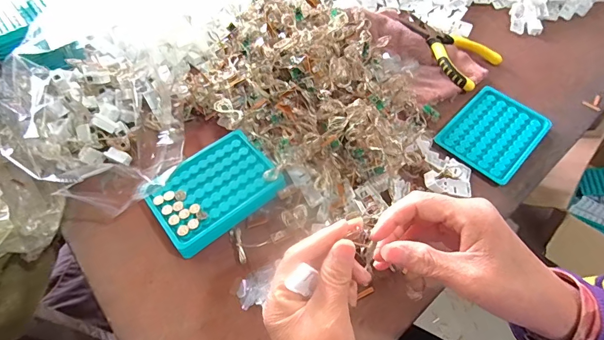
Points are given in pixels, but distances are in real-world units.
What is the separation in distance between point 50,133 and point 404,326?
440 mm

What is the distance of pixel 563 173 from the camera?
113.7 cm

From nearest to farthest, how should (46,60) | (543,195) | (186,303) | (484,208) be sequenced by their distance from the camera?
1. (484,208)
2. (186,303)
3. (46,60)
4. (543,195)

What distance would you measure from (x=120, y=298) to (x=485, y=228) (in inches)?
13.24

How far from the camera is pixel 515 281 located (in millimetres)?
230

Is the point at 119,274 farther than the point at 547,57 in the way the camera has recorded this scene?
No

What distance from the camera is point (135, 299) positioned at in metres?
0.377

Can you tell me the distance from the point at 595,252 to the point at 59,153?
1.172 meters

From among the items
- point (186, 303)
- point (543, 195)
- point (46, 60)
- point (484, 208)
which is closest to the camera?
point (484, 208)

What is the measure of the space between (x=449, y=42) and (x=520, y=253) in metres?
0.397

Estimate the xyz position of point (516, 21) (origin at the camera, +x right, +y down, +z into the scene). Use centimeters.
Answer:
(34.9, -24.2, 59.5)

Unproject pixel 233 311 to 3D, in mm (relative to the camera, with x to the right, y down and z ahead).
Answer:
(-65, 135, 368)

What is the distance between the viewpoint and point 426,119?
479 millimetres

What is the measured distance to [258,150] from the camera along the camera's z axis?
440 mm

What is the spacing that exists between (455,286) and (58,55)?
1.830 ft

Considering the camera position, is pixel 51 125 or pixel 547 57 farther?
pixel 547 57

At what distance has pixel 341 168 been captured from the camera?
0.420 metres

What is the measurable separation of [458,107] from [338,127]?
0.697ft

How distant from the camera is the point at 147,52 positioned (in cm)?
53.4

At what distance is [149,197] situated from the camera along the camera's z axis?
415 mm

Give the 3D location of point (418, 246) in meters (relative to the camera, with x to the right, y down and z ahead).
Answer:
(0.076, 0.050, 0.247)

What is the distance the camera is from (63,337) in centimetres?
59.8

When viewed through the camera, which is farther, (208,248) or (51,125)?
(51,125)
